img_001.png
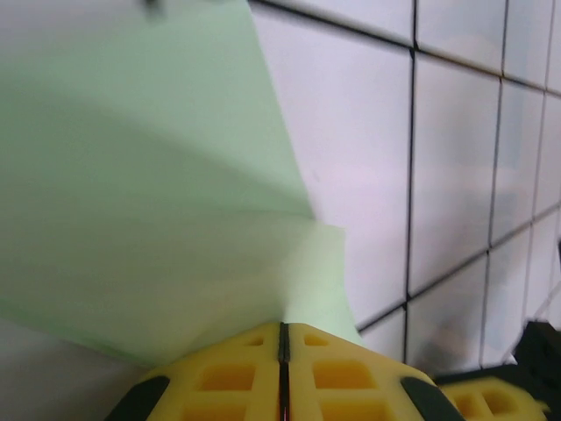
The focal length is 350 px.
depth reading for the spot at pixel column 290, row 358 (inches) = 3
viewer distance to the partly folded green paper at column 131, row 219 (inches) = 3
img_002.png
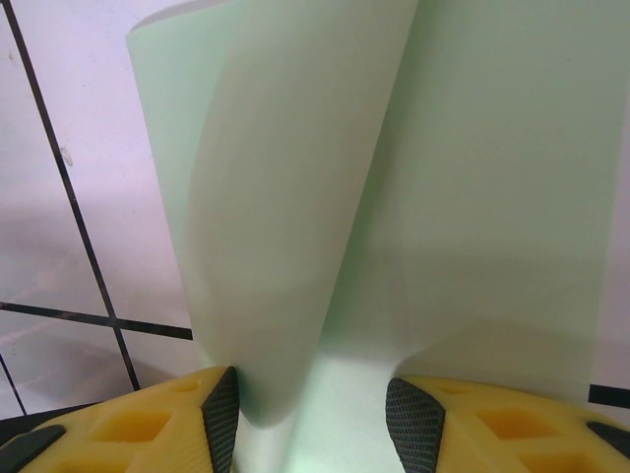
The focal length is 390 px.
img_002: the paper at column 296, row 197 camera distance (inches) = 3
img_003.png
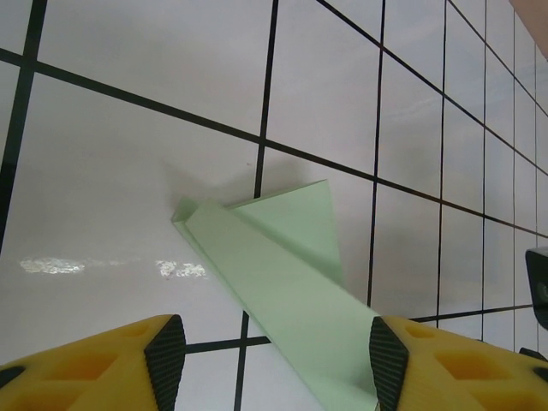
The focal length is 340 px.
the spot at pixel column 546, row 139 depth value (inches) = 22
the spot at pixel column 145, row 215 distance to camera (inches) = 5
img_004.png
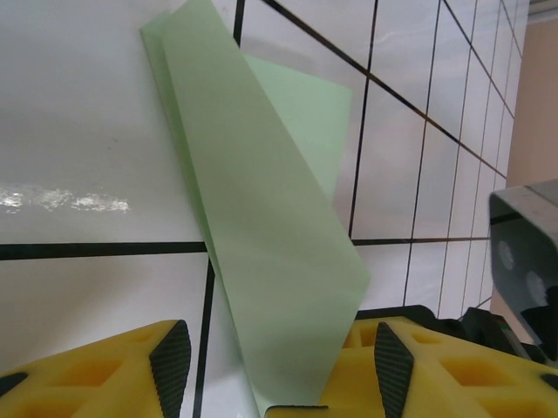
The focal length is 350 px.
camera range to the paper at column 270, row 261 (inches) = 5
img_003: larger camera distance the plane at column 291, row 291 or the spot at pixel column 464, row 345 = plane at column 291, row 291
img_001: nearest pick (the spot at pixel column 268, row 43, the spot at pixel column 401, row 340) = spot at pixel column 268, row 43
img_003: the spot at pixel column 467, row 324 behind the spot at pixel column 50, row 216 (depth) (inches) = 8
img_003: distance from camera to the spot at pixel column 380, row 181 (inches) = 9
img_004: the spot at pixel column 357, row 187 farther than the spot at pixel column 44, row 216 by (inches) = 5
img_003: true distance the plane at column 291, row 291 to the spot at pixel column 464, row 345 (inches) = 4
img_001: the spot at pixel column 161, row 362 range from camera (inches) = 3
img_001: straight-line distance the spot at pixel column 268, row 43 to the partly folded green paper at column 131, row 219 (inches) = 2
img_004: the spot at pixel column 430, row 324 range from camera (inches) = 6
